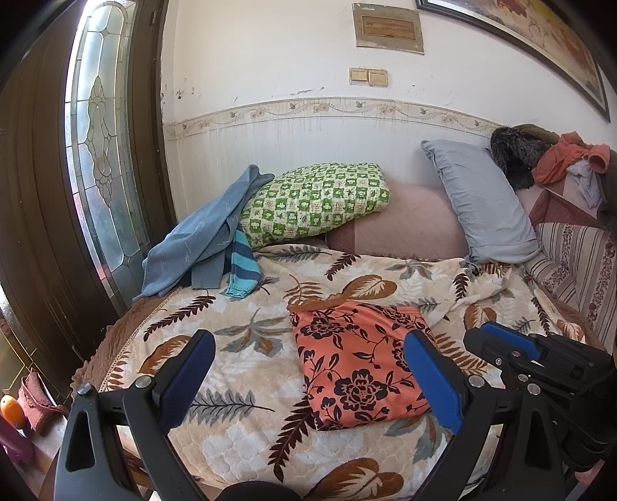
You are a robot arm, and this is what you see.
The range from the camera to pixel (481, 257) is 0.643 metres.
Along the optical axis, the leaf-patterned bed blanket @ (239, 347) is offset behind the folded orange floral cloth @ (359, 362) by 0.101 metres.
Along the camera's viewing axis, pixel (307, 163) is 1.035 metres out.
Pixel (298, 342) sits deeper in the scene than pixel (400, 428), by 0.133 metres.
